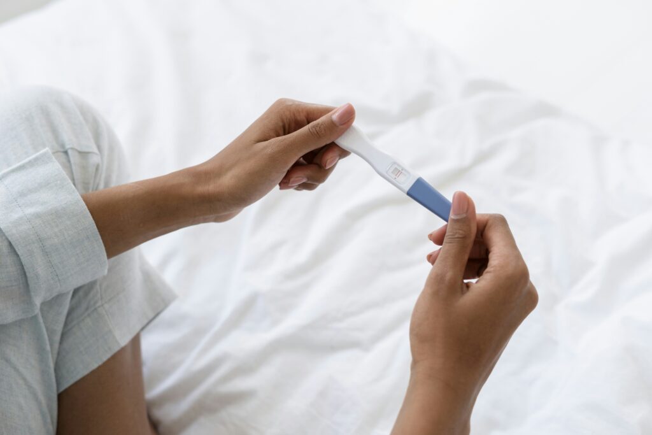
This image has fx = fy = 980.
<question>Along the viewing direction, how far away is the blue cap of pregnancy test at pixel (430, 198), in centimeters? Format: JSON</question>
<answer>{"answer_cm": 71.9}</answer>
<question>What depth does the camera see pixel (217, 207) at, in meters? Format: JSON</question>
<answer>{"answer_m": 0.739}</answer>
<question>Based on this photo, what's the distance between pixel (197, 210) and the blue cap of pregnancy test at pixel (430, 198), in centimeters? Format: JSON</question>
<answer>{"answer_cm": 17.5}</answer>
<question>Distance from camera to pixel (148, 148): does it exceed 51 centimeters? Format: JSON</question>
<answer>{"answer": true}</answer>
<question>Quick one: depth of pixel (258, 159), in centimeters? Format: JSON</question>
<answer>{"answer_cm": 72.6}</answer>
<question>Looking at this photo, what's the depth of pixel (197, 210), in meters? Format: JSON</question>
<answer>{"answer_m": 0.738}</answer>
